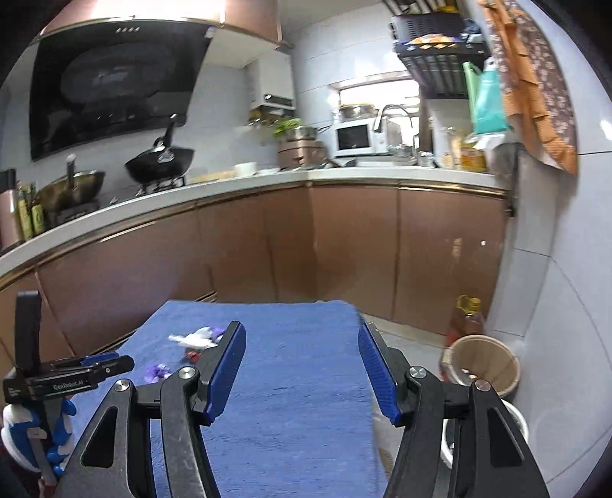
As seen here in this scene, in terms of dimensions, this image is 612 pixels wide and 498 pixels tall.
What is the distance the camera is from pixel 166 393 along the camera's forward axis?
62 mm

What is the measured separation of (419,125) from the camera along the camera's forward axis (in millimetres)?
1065

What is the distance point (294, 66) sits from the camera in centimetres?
138.8

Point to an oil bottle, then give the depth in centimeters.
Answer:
(470, 316), 71.0 centimeters

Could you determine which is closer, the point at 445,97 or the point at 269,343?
the point at 269,343

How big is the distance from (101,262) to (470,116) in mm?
1763

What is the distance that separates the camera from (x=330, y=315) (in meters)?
0.544

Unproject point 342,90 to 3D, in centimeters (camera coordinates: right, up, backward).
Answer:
(31.5, 136.7, -142.8)

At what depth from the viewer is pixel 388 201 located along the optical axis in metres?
0.891

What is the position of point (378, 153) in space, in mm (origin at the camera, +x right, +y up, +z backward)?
(478, 703, -1293)

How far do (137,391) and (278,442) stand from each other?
0.282 meters

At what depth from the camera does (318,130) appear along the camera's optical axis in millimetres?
1381

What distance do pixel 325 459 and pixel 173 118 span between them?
2.890 feet

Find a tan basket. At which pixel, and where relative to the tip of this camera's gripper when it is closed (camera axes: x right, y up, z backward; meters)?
(484, 362), offset (0.653, -0.308, -0.469)

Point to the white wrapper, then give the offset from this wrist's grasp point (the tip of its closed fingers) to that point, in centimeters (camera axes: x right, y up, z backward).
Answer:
(196,336), offset (-22.5, -11.2, -31.8)

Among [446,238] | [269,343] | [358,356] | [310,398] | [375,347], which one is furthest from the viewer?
[446,238]

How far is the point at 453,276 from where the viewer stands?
80.3 cm

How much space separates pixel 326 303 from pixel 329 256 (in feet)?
2.008

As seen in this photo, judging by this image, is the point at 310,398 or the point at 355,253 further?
the point at 355,253

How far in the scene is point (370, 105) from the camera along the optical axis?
1276 millimetres
